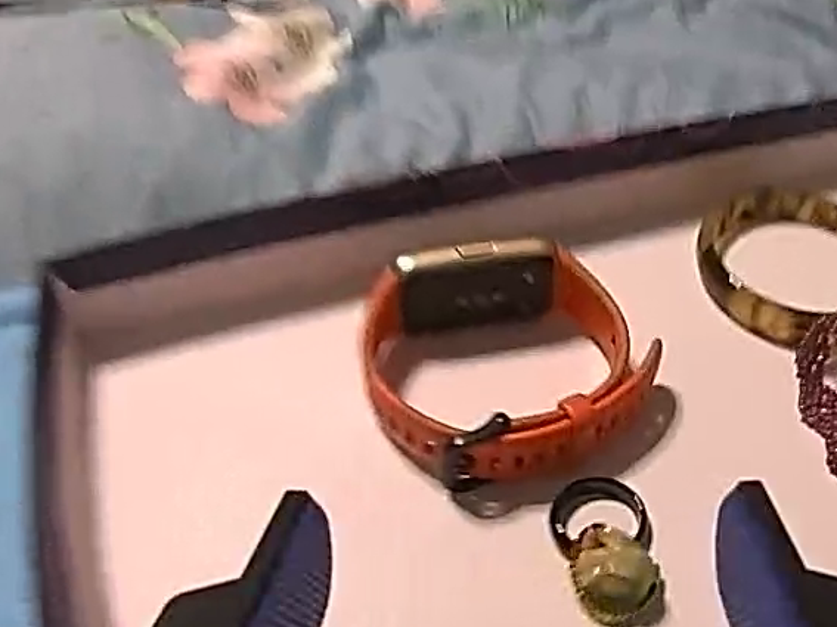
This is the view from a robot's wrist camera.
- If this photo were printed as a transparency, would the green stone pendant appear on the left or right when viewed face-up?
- Right
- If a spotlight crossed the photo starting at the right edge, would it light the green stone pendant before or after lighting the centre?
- Before
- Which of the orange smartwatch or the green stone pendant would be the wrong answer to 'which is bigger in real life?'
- The green stone pendant
